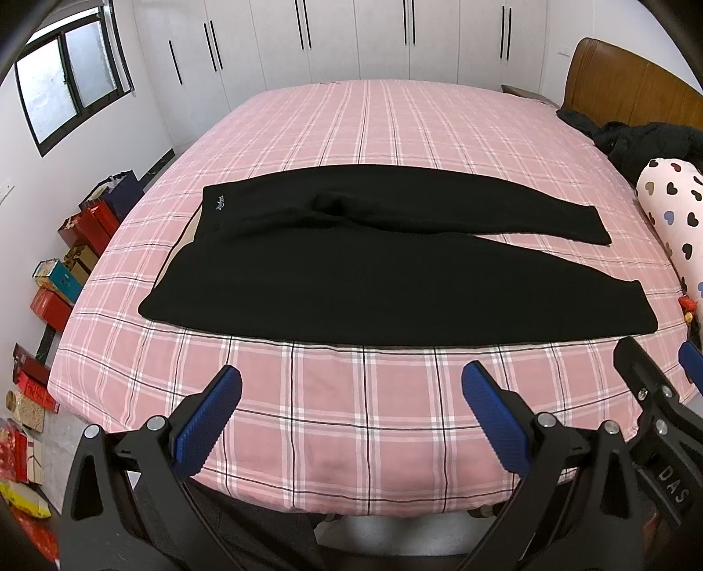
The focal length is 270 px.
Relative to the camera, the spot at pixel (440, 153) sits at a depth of 52.1 centimeters.
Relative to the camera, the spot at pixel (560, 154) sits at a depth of 55.1 centimeters.
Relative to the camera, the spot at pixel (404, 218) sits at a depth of 38.2 centimeters.
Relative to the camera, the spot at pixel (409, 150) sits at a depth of 53.3 centimeters.
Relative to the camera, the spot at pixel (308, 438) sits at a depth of 22.6 centimeters.
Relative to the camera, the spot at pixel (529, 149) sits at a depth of 55.6 centimeters.
